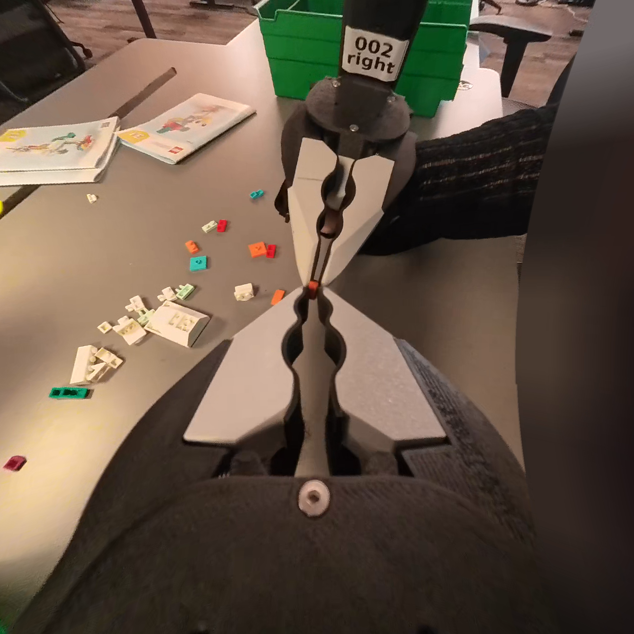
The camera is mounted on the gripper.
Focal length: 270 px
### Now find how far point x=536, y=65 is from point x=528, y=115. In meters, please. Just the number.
3.313

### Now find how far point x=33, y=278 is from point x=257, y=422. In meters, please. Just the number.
0.349

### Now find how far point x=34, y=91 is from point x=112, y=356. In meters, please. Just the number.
2.170

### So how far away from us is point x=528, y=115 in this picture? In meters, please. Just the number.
0.249

